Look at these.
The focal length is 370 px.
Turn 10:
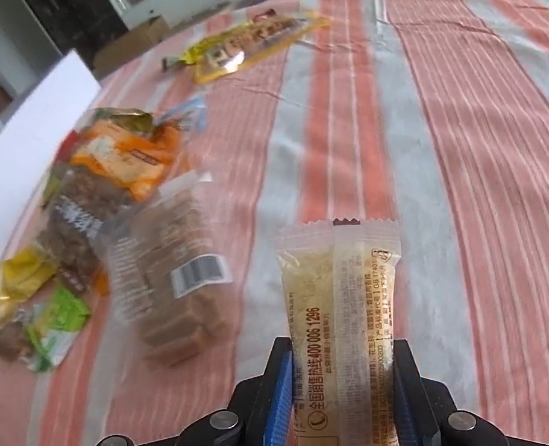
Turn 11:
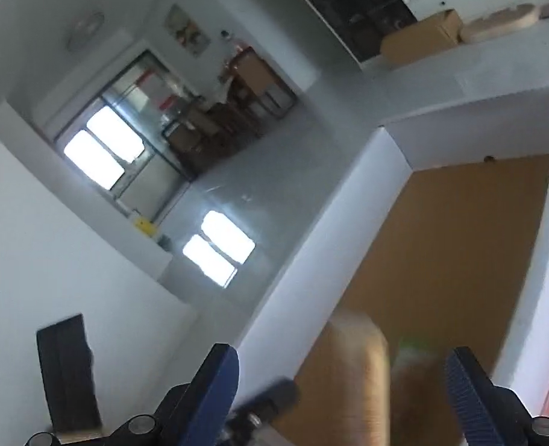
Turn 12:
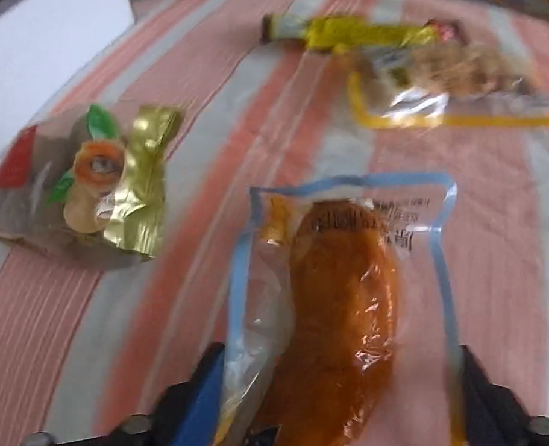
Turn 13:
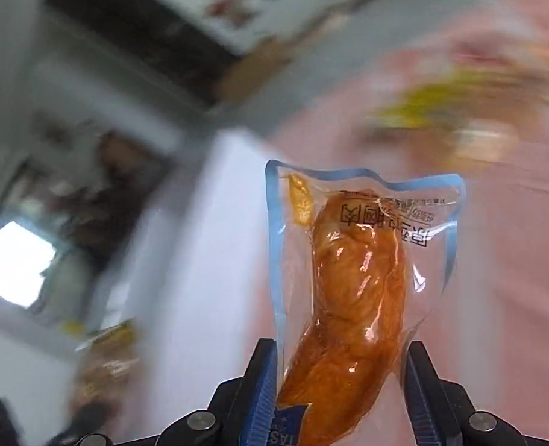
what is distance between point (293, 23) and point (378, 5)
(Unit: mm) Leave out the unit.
844
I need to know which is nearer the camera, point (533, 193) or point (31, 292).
point (533, 193)
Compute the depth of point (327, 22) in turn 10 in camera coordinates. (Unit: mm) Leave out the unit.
359
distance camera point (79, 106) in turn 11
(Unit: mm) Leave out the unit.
4258
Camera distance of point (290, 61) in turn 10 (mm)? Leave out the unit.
328
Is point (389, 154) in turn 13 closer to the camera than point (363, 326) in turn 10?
no
